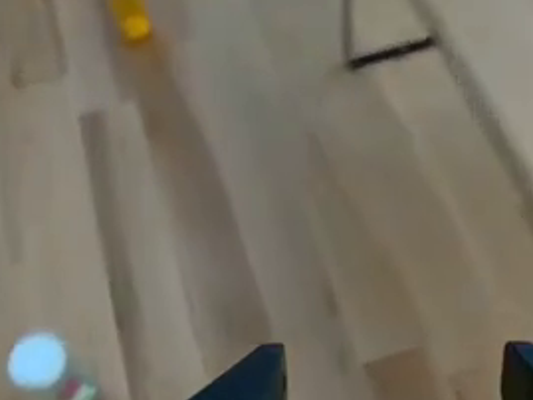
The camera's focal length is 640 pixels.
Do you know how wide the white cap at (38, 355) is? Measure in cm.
~2.8 cm.

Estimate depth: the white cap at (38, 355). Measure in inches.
~12.4 in.

